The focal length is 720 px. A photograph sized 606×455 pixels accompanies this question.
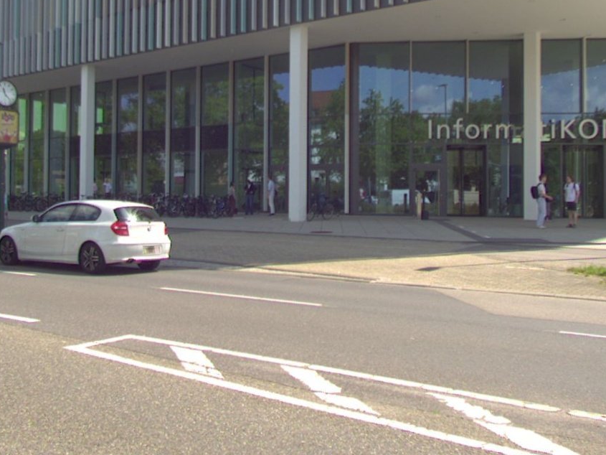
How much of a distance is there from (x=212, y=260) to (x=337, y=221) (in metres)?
14.8

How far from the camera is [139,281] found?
12.7 m

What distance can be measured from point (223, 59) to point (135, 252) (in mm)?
24861

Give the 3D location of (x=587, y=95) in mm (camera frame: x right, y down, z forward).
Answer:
(12414, -5690, 32380)

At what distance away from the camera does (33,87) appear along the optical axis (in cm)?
4401

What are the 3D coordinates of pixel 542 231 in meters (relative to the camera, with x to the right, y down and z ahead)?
(8.15, 0.08, 25.55)

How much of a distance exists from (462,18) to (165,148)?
61.0ft

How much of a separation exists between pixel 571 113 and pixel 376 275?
22.0 m

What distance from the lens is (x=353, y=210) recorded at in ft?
109

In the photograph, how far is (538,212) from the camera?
86.7 feet

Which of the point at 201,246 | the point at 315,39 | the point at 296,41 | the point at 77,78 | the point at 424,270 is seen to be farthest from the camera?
the point at 77,78

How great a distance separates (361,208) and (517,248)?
14.7 metres

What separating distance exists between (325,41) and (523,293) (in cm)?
2235

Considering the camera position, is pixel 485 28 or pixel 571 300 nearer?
pixel 571 300

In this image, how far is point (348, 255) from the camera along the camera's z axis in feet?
57.9

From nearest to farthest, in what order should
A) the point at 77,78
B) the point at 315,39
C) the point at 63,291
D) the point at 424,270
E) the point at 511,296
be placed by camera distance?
the point at 63,291 → the point at 511,296 → the point at 424,270 → the point at 315,39 → the point at 77,78

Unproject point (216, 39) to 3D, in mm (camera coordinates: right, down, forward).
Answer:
(-3945, -8300, 31777)

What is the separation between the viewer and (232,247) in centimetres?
1997

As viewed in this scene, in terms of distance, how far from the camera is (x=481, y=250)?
61.3 feet

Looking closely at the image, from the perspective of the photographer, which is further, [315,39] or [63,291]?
[315,39]

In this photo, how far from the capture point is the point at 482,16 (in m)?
28.1

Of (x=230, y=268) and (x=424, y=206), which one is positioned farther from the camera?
(x=424, y=206)

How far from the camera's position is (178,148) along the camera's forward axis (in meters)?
39.8
